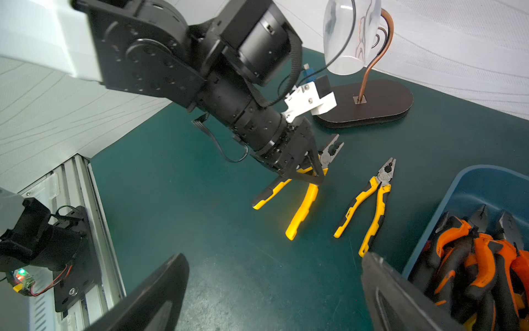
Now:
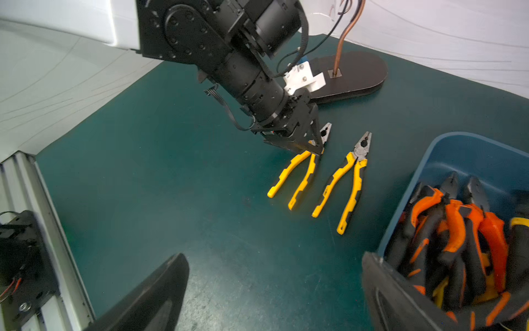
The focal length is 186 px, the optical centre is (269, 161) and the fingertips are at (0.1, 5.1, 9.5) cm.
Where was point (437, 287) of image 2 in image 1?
[465, 323]
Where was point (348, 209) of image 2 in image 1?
[371, 233]
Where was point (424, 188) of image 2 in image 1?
[450, 219]
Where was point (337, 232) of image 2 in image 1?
[359, 255]
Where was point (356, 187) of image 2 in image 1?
[379, 211]
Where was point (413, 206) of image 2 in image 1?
[438, 236]
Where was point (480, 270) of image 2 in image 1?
[513, 310]
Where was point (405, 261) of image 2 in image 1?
[430, 290]
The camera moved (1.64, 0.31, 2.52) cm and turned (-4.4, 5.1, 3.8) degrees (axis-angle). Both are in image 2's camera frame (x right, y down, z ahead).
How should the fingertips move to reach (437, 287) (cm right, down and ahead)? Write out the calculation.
Match in image 1: (465, 323)
Lens distortion: small, but non-square pixels can throw off triangulation
Depth by eye ~ 21.2 cm
Right of the camera ~ 19.3 cm
Down from the camera ~ 13.5 cm
Offset = (right, down, depth) - fingertips = (19.3, 13.5, 21.2) - (0.1, 5.1, 9.5) = (19.2, 8.4, 11.7) cm
Would the fingertips close on that exact spot? no
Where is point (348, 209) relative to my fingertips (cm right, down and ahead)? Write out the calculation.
Match in image 1: (371, 233)
Lens distortion: small
Corrected for the turn = (371, 233) rotated by (4.4, -5.1, -3.8) degrees = (352, 208)
Disparity in x = 352 - 348 = 4 px, too small to triangulate
Depth by eye ~ 28.8 cm
Right of the camera ~ 12.3 cm
Down from the camera ~ 6.9 cm
Offset = (right, down, depth) - fingertips = (12.3, 6.9, 28.8) - (0.1, 5.1, 9.5) = (12.2, 1.8, 19.3) cm
Would the fingertips close on that exact spot? no
